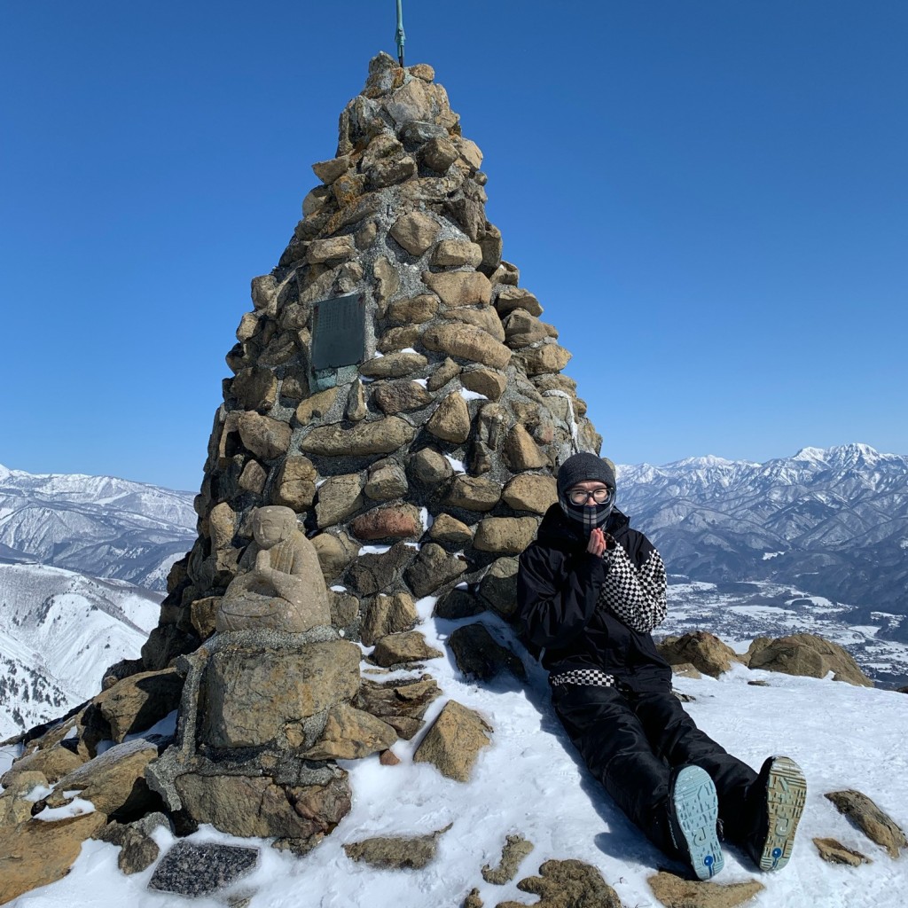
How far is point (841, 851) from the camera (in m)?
2.881
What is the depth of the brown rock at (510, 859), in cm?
294.7
